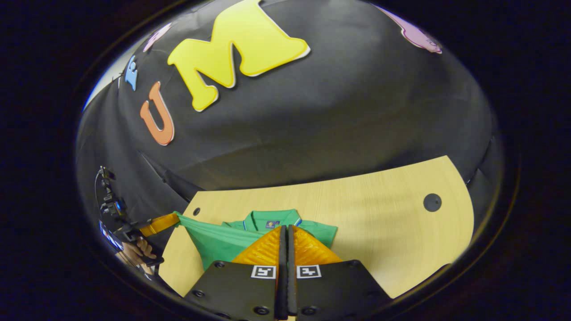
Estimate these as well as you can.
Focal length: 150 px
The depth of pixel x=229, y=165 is 18.0 in.
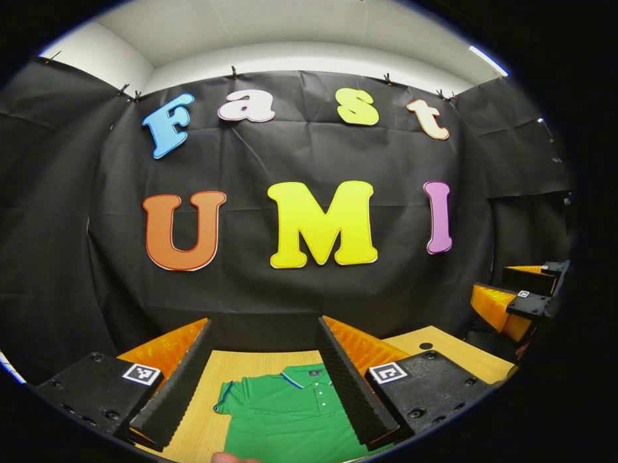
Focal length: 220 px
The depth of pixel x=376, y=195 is 27.0 in.
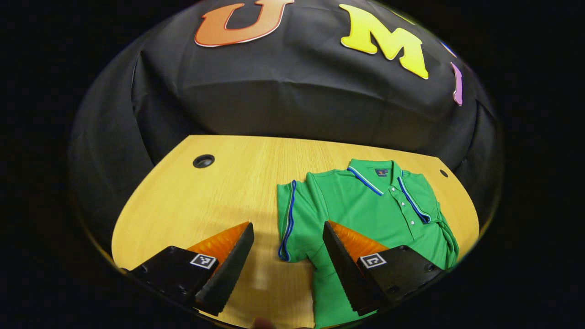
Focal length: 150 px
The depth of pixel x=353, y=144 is 16.3 in.
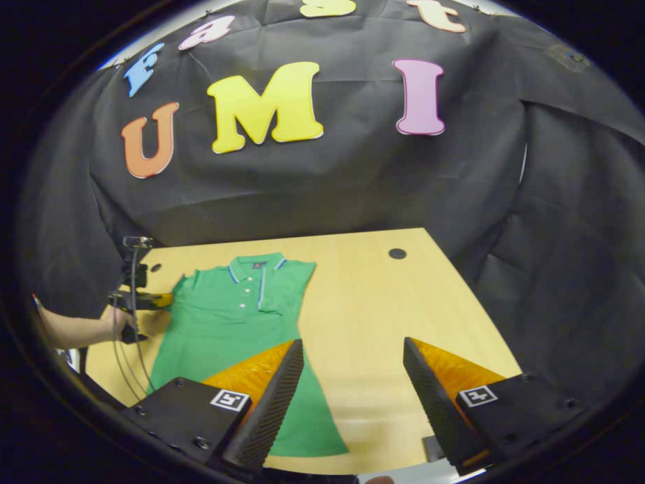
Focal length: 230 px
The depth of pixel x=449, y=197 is 25.5 in.
